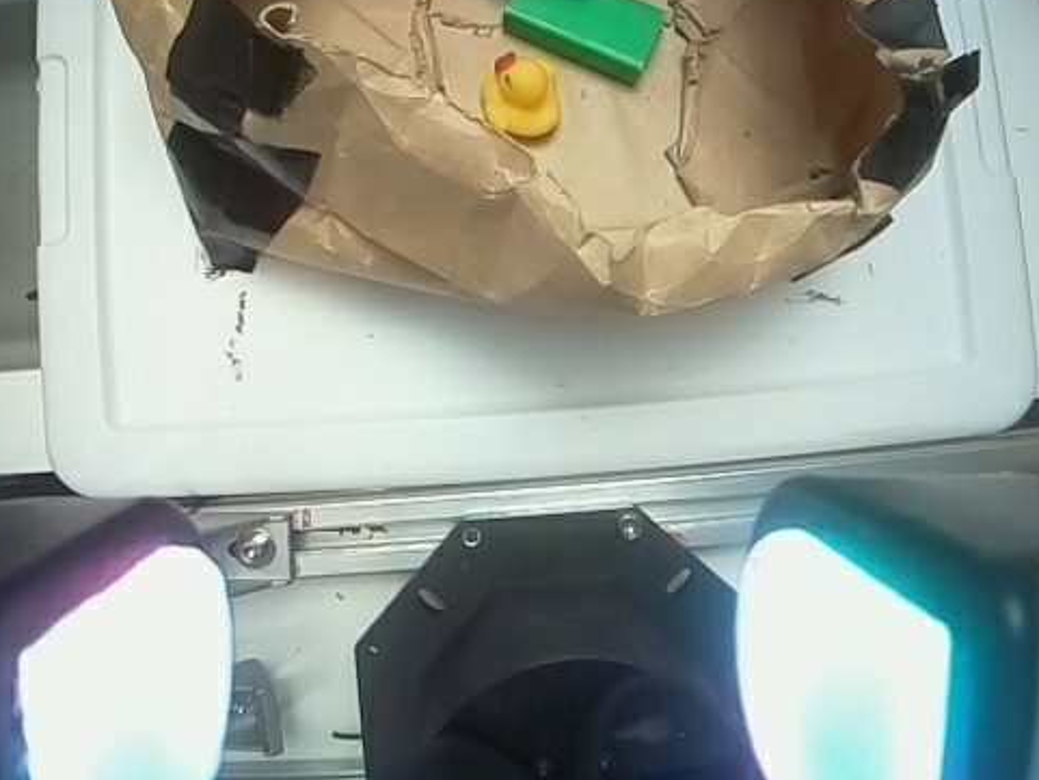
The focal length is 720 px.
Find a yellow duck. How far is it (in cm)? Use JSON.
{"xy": [521, 102], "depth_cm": 28.1}
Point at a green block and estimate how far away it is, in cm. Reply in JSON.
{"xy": [597, 27], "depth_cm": 28.8}
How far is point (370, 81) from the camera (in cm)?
17.5
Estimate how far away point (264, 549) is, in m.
0.29
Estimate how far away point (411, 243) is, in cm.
21.1
